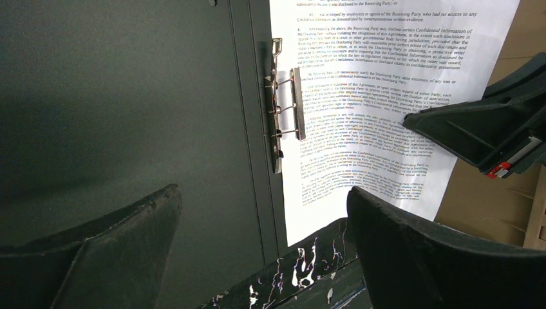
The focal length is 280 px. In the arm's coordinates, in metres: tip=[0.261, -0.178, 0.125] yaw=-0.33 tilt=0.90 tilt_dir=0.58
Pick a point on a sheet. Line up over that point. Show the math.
Sheet: pixel (395, 58)
Where the gripper would land: (185, 156)
Offset right in the image: about 0.189 m
Offset up in the image: about 0.087 m
Image right, in the arm's axes = (cos(yaw), sin(yaw)) = (cos(-0.33), sin(-0.33)) = (0.946, -0.324)
Image up, in the arm's axes = (-sin(yaw), cos(yaw)) = (0.324, 0.946)
Move = offset right * image right + offset up * image up = 0.189 * (0.946, -0.324) + 0.087 * (0.324, 0.946) = (0.207, 0.021) m
Target = tip + move = (0.261, -0.178) + (0.207, 0.021) = (0.468, -0.157) m
Distance to move = sqrt(0.207^2 + 0.021^2) = 0.208 m
Lined up before moving (within 0.02 m)? 0.208 >= 0.02, so no
